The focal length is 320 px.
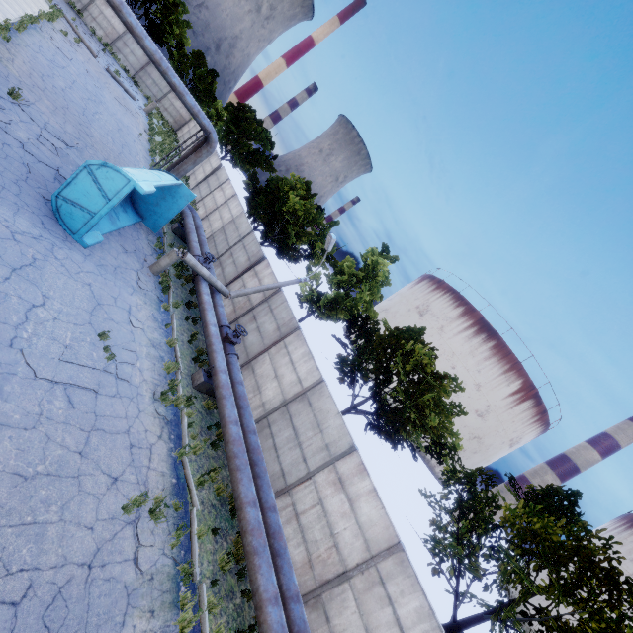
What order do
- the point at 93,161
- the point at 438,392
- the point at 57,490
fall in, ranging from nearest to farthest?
the point at 57,490 → the point at 93,161 → the point at 438,392

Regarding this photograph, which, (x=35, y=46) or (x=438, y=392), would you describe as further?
(x=35, y=46)

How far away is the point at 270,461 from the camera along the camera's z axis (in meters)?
11.8

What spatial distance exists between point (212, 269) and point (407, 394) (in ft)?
37.9

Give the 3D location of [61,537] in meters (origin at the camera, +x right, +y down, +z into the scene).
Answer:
(-4.33, 3.76, 5.39)

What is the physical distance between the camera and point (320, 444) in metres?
11.3

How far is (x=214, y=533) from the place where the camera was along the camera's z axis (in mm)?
8148

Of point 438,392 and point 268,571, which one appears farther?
point 438,392

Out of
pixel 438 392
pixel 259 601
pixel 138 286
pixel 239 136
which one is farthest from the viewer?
pixel 239 136

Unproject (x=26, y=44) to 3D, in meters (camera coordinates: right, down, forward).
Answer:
(-14.51, -13.62, 15.82)

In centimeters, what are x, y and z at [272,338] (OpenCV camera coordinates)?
(-207, 104, 1486)

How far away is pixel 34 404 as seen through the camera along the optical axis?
625 centimetres

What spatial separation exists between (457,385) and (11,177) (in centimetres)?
1998

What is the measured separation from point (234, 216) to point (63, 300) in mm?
15348

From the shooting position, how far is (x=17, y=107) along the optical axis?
466 inches

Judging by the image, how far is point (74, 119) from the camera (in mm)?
15672

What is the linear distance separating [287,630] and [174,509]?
358 centimetres

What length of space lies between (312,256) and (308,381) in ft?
40.6

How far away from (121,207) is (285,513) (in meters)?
14.1

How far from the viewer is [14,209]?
8.76 meters

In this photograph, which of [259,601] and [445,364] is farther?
[445,364]

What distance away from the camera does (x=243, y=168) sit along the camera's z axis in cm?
3356

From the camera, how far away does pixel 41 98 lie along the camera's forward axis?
13.9m
